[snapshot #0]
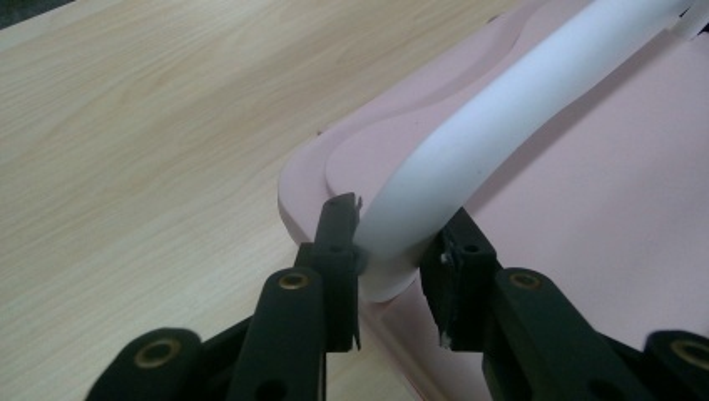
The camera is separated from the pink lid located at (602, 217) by 134 millimeters.
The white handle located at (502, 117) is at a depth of 76 millimeters.
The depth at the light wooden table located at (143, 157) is 305 millimeters.
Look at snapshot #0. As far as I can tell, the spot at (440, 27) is 379 millimeters from the camera.
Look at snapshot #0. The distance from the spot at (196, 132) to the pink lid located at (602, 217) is 301 millimeters.
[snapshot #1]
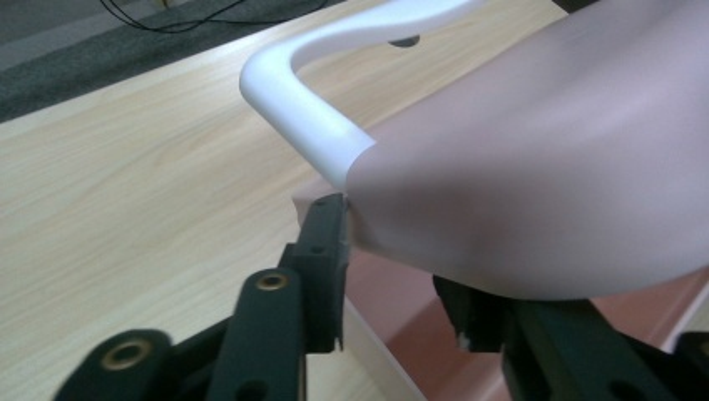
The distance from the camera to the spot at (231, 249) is 309 millimeters.
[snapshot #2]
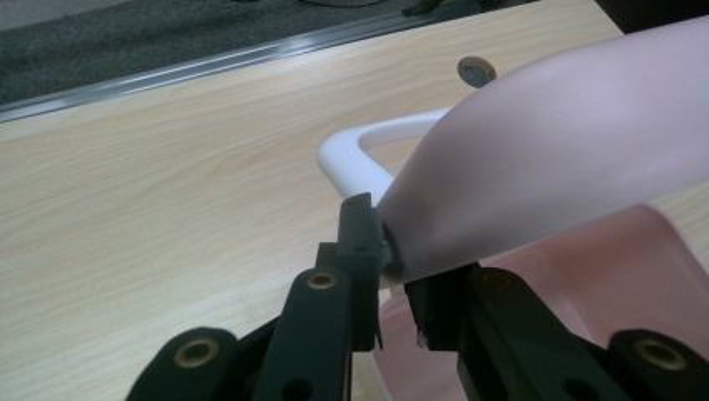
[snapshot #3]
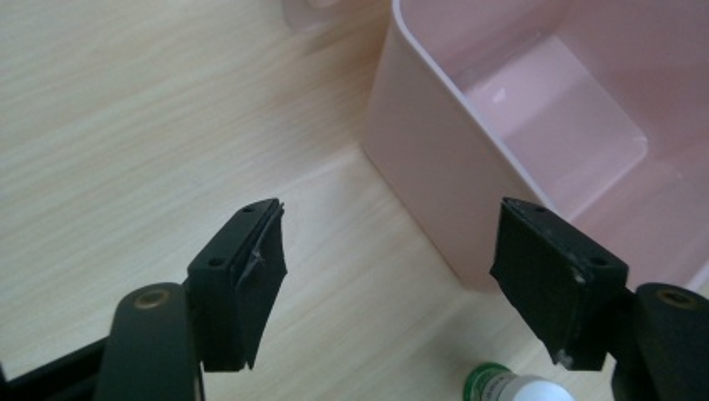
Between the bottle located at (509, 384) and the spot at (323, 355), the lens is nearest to the bottle located at (509, 384).
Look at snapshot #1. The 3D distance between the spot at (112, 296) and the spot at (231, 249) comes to 95 millimeters.
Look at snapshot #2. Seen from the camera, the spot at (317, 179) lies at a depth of 351 millimeters.
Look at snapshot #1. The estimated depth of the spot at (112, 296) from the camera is 282 millimeters.
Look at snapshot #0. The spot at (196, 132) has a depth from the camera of 316 millimeters.
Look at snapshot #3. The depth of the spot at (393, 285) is 239 millimeters.
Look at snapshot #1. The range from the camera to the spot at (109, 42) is 1213 millimeters.
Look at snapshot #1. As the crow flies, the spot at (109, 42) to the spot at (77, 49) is 97 millimeters.
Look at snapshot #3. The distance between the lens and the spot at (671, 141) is 274 millimeters.
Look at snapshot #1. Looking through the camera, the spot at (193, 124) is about 360 millimeters away.
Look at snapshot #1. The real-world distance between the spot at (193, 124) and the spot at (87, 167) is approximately 99 millimeters.
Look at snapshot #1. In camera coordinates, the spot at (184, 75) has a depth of 384 millimeters.
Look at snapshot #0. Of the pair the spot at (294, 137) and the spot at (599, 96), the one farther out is the spot at (294, 137).
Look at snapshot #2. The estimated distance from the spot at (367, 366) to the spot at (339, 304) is 257 millimeters.
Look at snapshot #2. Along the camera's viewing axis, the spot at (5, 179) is 310 millimeters out.
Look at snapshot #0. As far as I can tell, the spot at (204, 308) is 283 millimeters from the camera.
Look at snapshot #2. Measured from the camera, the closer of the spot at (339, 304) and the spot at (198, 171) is the spot at (339, 304).
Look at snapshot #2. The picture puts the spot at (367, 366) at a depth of 296 millimeters.
